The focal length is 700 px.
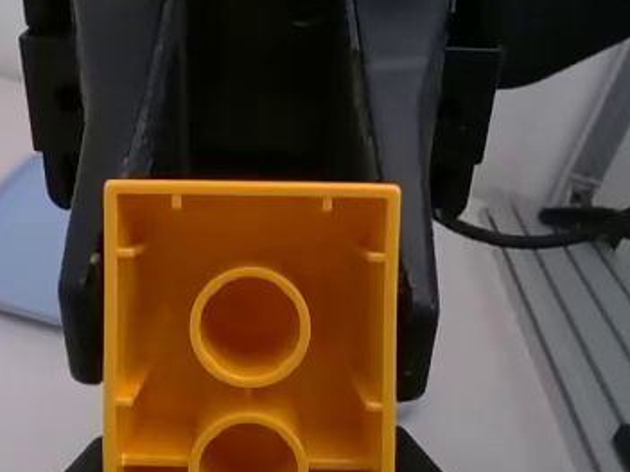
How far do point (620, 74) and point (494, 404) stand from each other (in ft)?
1.517

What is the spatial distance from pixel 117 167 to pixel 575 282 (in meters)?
0.703

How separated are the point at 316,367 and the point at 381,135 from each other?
3.4 centimetres

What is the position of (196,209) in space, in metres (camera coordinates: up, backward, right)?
(0.003, -0.082, -0.014)

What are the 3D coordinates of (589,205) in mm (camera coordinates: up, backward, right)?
(38, -895, 335)

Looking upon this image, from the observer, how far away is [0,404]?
413 millimetres

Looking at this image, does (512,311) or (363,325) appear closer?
(363,325)

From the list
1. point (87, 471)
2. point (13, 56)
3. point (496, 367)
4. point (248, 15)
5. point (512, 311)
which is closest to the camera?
point (87, 471)

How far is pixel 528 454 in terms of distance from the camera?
0.520 metres

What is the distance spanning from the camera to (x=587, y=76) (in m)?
0.836

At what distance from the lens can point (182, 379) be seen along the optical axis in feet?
0.295

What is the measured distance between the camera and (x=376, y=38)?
11.5cm

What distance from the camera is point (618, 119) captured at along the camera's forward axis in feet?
2.797

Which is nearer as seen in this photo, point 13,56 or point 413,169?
point 413,169

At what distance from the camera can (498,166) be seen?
35.09 inches

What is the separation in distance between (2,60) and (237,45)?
0.835 meters

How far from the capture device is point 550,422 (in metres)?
0.560

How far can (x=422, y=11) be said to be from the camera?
120mm

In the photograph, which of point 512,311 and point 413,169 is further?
point 512,311

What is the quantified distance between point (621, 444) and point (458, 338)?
15.5 centimetres

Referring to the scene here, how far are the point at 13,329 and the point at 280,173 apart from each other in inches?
15.14

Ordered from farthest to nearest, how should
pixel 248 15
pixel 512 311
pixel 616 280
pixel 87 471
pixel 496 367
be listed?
pixel 616 280, pixel 512 311, pixel 496 367, pixel 248 15, pixel 87 471

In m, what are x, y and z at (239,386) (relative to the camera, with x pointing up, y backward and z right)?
(-0.018, -0.082, -0.009)
